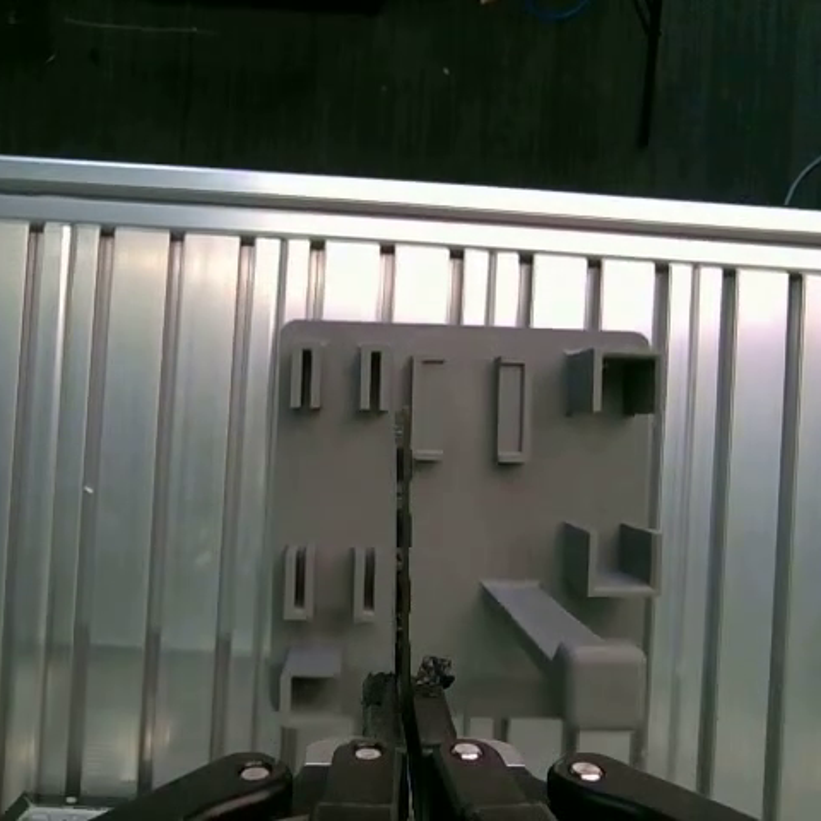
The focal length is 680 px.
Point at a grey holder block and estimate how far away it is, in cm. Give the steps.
Location: (621, 568)
Edges: (563, 561), (659, 561)
Apparent size = 659 - 563 = 96 px
True size ≈ 4.8 cm
Depth = focal length × true size / apparent size = 680 × 4.8 / 96 = 34.0 cm
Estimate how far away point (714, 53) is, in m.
1.216
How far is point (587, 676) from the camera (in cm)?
23.7
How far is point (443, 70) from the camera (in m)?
1.186
